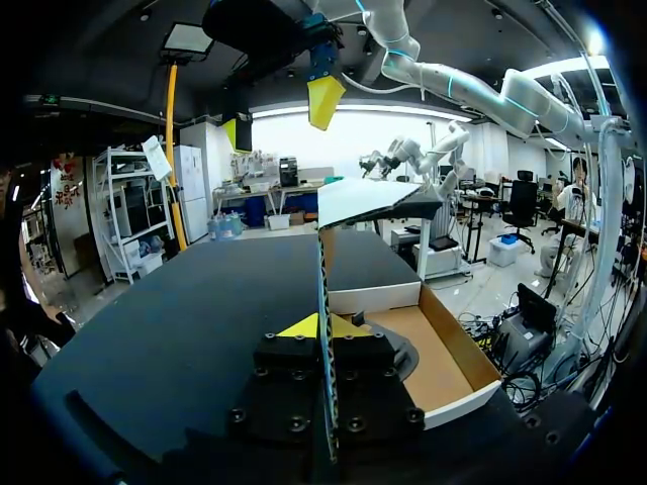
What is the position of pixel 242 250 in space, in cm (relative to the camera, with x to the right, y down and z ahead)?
(-25.0, 3.8, 60.9)

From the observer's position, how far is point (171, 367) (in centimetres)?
17.6

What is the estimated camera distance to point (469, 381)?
0.451 ft

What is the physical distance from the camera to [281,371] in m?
0.071

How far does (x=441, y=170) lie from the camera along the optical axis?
2.081 meters

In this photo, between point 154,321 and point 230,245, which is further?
point 230,245

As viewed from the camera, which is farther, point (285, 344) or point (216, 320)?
point (216, 320)

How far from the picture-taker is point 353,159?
14.780 feet

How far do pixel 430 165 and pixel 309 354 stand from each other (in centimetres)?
152.1

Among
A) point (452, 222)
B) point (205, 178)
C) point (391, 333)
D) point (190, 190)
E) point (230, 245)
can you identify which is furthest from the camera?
point (205, 178)

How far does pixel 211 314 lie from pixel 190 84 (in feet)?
16.040

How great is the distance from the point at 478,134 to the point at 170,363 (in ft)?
22.618

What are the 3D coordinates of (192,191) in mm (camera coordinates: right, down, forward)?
(-2549, -883, 3479)

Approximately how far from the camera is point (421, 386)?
0.152 m

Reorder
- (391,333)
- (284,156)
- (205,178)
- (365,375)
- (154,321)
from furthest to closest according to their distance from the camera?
(284,156) → (205,178) → (154,321) → (391,333) → (365,375)

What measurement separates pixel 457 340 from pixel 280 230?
3880mm

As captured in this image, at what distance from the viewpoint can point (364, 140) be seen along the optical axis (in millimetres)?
4407

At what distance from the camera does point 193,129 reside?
371.4cm

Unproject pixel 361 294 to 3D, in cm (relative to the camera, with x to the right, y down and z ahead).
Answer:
(4.9, 7.7, 27.9)

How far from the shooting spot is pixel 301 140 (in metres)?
4.406

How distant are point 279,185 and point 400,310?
432.6cm

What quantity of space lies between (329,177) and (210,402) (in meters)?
4.540

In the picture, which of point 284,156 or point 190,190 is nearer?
point 190,190
